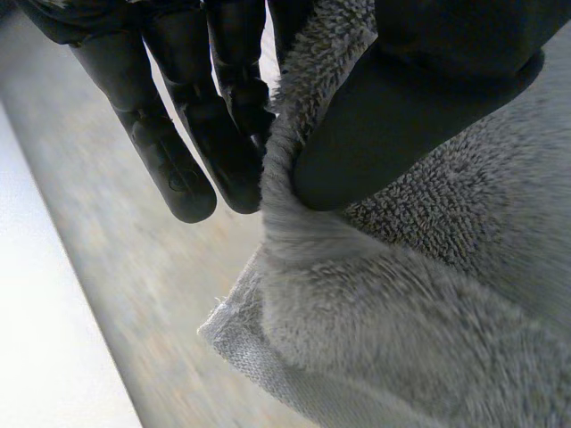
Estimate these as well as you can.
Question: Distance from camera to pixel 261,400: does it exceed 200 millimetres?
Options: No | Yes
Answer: Yes

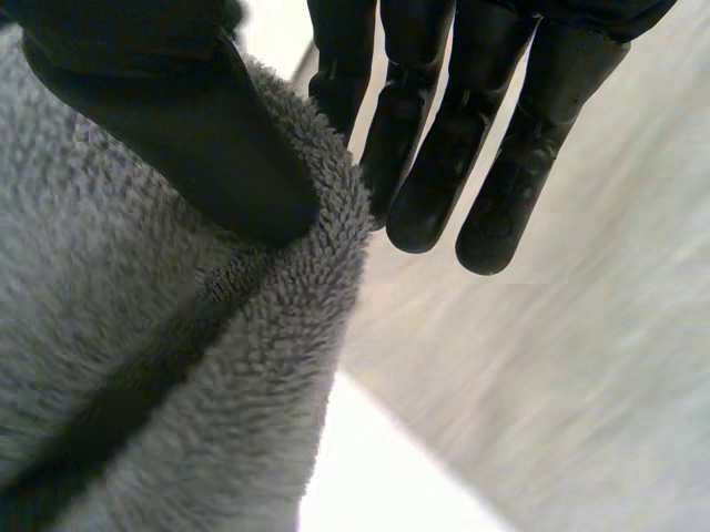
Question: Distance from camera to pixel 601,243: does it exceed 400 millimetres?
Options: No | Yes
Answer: Yes

